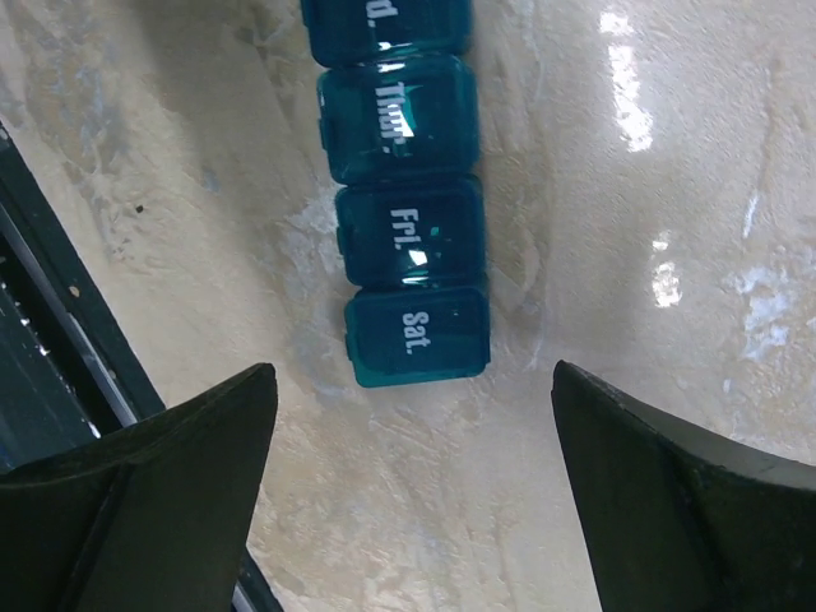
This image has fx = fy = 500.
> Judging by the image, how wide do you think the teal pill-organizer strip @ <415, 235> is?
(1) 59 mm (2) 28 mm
2
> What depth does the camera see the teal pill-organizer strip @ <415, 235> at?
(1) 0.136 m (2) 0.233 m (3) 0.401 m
1
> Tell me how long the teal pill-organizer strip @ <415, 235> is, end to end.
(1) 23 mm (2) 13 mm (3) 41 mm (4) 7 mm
3
